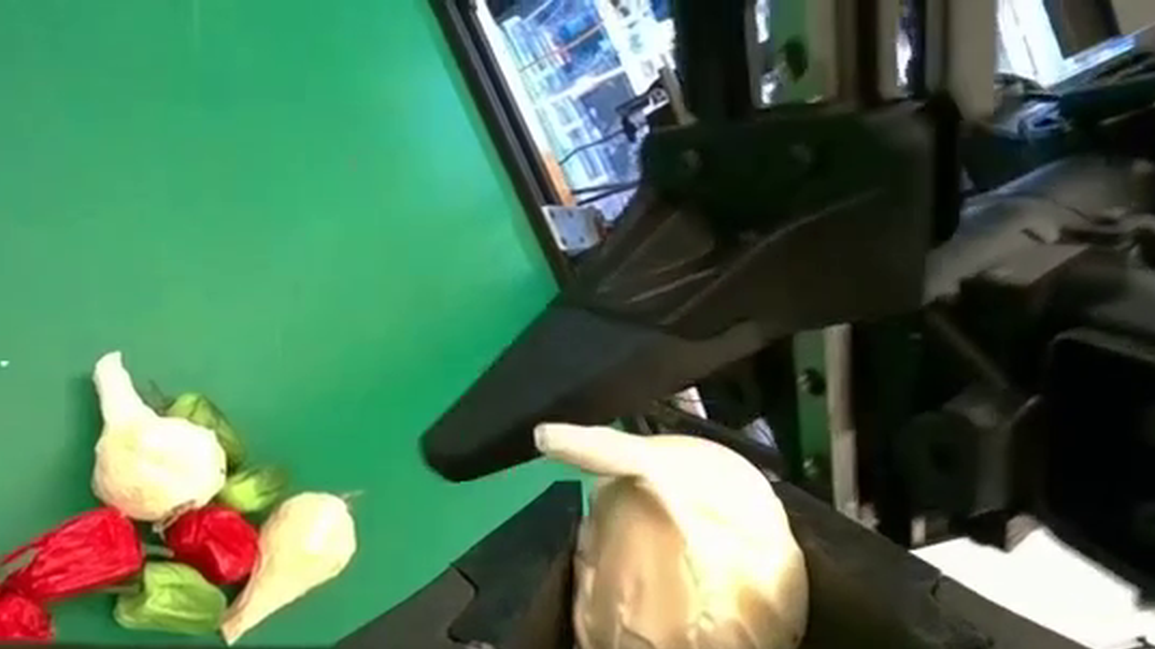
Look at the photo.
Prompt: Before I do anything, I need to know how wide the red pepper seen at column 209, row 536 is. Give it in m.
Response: 0.035 meters

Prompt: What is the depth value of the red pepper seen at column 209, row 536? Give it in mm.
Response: 273 millimeters

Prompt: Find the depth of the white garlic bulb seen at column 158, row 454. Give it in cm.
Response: 25.2 centimeters

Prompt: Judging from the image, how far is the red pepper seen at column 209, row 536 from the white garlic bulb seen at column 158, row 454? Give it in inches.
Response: 1.6 inches

